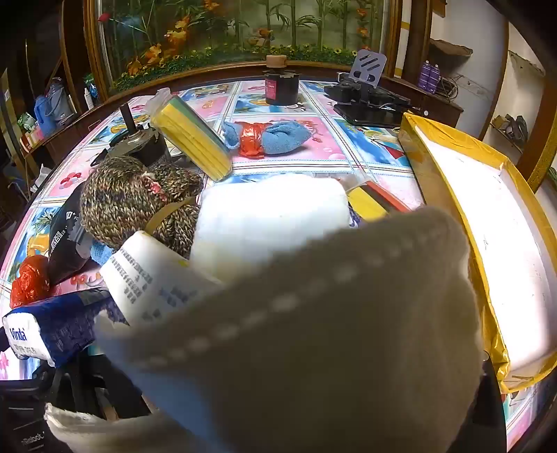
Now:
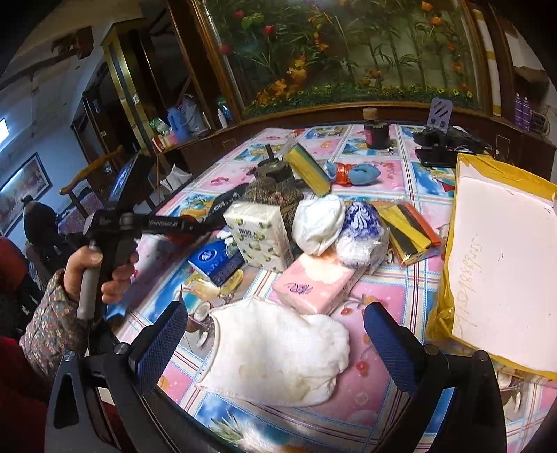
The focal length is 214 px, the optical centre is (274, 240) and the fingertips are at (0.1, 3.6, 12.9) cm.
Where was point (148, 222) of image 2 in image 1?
out of view
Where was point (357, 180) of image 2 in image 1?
[274, 148]
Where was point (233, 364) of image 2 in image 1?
out of view
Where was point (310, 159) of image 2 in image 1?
[195, 118]
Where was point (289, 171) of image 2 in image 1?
[161, 145]
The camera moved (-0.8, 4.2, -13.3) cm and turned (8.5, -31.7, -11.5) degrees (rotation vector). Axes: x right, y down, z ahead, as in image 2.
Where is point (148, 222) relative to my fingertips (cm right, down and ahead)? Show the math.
In image 1: out of view, so can't triangulate
Estimated depth ≈ 21.6 cm
Right of the camera ≈ -14.6 cm
Down from the camera ≈ -2.2 cm
Offset = (right, down, depth) - fingertips = (-14.6, -2.2, 21.6) - (0.1, 3.6, 12.9) = (-14.7, -5.8, 8.7) cm
Between the fingers? no
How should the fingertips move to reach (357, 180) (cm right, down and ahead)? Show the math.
In image 1: (274, 148)
Lens distortion: too large to triangulate
Estimated depth ≈ 30.1 cm
Right of the camera ≈ 12.6 cm
Down from the camera ≈ -9.2 cm
Offset = (right, down, depth) - fingertips = (12.6, -9.2, 30.1) - (0.1, 3.6, 12.9) = (12.5, -12.8, 17.2) cm
Between the fingers? no
